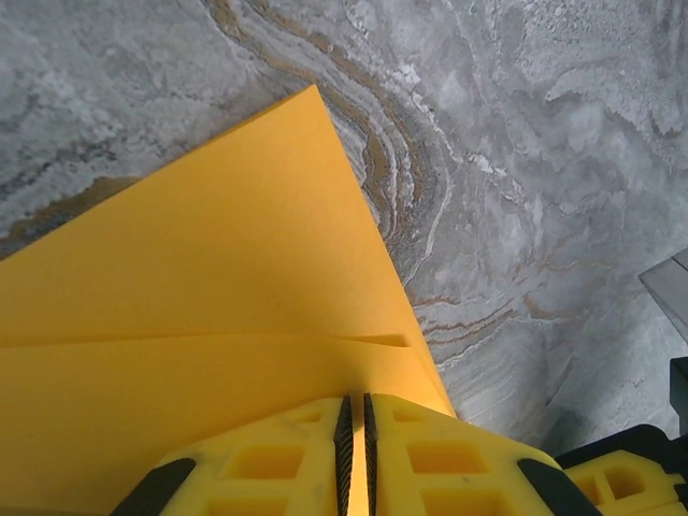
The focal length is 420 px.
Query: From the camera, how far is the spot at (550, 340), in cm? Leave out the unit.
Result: 14.9
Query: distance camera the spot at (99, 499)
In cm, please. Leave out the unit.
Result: 6.7
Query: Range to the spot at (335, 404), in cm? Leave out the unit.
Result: 8.2
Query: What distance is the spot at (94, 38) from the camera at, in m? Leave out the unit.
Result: 0.056
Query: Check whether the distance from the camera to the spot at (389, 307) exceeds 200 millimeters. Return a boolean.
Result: false
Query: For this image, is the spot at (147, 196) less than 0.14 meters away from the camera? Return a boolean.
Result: true
